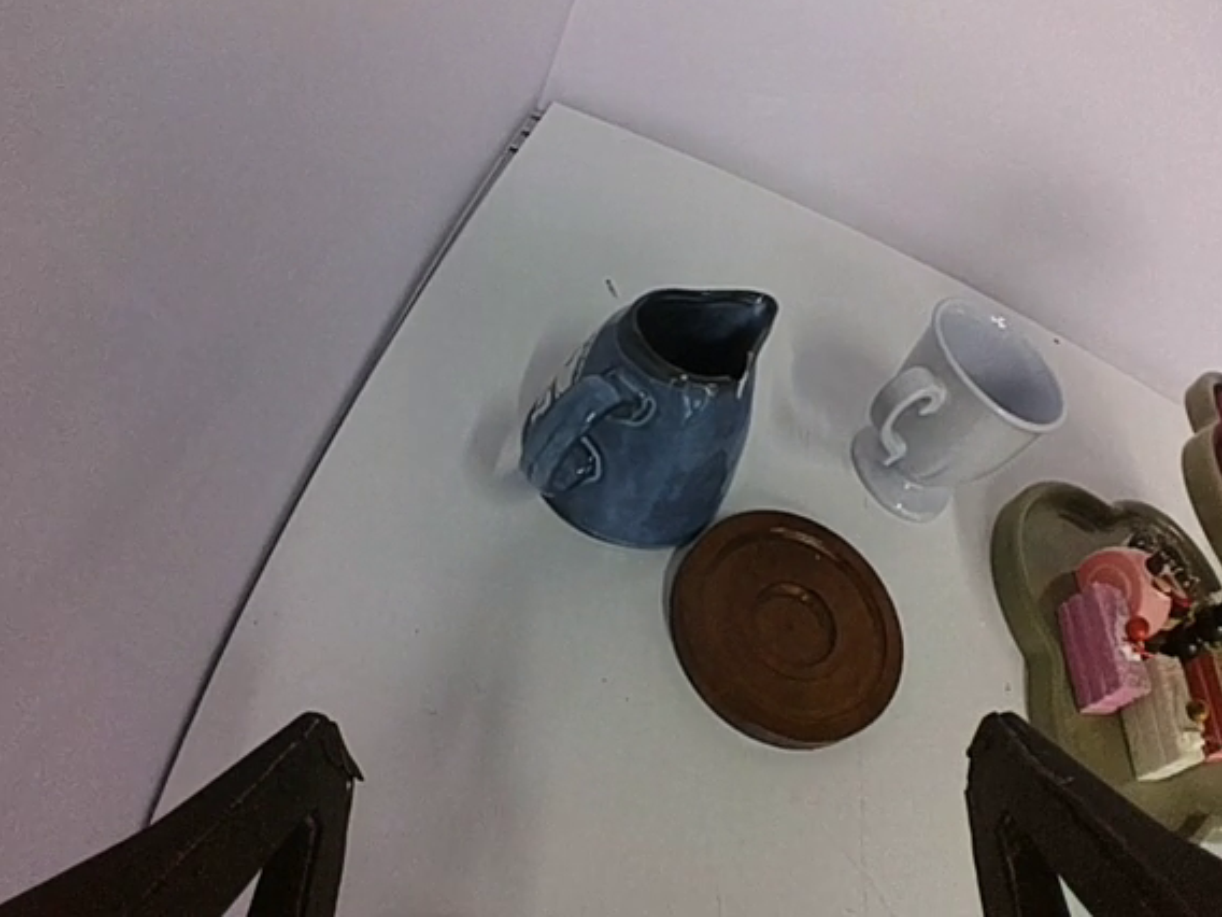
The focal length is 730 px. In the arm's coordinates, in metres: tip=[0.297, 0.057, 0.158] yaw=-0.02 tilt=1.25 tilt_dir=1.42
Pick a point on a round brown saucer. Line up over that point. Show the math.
Round brown saucer: at (782, 616)
Where the gripper would land: (488, 874)
Offset right in the picture ≈ 0.112 m
Offset up in the picture ≈ 0.115 m
Picture right, in the arm's axes = (cos(yaw), sin(yaw)) = (cos(-0.02), sin(-0.02)) = (1.000, -0.020)
Picture up, in the arm's axes = (-sin(yaw), cos(yaw)) = (0.020, 1.000)
Move = offset right · picture right + offset up · picture up = 0.112 · (1.000, -0.020) + 0.115 · (0.020, 1.000) = (0.114, 0.113) m
Goal = tip + move = (0.297, 0.057) + (0.114, 0.113) = (0.411, 0.170) m
Length of the move = √(0.114² + 0.113²) = 0.161 m
Lined up already (within 0.02 m)? 0.161 ≥ 0.02, so no
